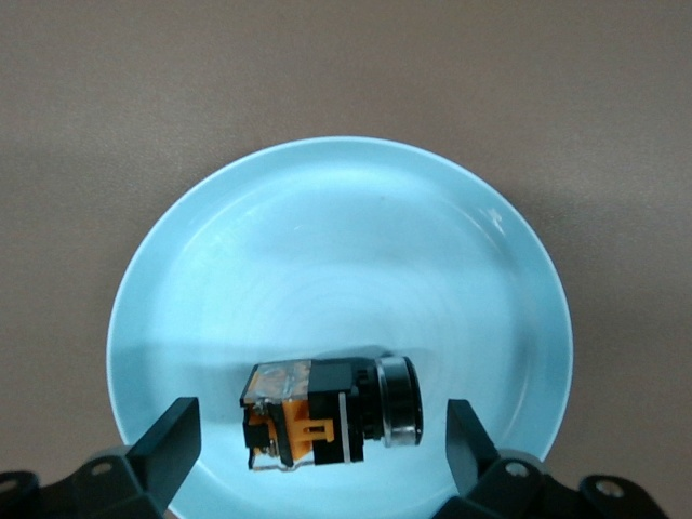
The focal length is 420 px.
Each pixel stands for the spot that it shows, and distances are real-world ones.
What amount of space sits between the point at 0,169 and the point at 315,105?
13.0 cm

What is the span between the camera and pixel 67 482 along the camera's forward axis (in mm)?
104

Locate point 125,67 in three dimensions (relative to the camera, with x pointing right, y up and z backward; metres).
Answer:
(-0.088, 0.078, -0.164)

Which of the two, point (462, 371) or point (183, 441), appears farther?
point (462, 371)

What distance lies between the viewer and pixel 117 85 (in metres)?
0.165

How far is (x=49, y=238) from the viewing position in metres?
0.173

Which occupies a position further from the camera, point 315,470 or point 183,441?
point 315,470

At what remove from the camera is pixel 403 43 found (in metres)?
0.168

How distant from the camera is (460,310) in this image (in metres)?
0.182

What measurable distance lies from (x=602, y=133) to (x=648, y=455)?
15.8 cm

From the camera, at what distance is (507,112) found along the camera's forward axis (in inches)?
6.88

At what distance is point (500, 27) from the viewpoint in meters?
0.169

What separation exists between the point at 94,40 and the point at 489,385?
0.217m

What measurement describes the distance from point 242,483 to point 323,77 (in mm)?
182

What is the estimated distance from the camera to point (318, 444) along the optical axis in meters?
0.154

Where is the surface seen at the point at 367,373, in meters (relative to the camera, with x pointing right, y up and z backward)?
(0.007, -0.044, -0.167)

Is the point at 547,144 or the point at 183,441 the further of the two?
the point at 547,144

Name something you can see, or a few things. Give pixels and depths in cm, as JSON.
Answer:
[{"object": "pale blue plate", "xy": [324, 216], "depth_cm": 17.2}, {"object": "orange switch", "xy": [330, 410], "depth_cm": 15.3}]
